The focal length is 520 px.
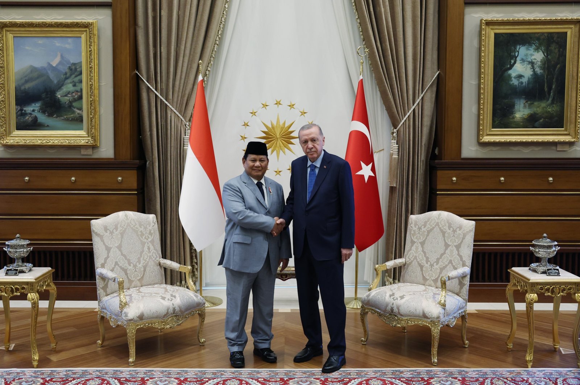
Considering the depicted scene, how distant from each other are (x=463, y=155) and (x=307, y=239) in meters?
2.47

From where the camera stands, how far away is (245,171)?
3703mm

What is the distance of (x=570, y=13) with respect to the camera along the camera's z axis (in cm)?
511

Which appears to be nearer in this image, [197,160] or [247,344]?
[247,344]

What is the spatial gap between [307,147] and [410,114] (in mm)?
2173

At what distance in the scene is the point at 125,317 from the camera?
3.58 meters

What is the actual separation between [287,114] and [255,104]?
0.37 m

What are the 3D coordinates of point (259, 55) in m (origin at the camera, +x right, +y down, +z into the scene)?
(-0.34, -1.48, 5.59)

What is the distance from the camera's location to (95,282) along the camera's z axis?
522 centimetres

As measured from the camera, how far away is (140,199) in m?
5.30

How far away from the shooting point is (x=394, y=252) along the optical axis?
5371 mm

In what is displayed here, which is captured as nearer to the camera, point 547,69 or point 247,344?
point 247,344

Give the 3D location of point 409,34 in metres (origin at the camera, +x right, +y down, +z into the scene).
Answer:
(1.23, -1.62, 5.29)

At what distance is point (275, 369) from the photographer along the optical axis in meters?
3.52

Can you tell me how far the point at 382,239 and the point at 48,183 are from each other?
351 centimetres

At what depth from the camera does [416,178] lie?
5.35m

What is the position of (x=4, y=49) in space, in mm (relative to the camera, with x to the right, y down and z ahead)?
(-2835, -1417, 5117)

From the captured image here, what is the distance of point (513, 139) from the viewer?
5.17 m

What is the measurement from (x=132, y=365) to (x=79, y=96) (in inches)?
113

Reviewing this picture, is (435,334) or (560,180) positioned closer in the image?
(435,334)

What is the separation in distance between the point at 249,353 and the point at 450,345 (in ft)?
5.15
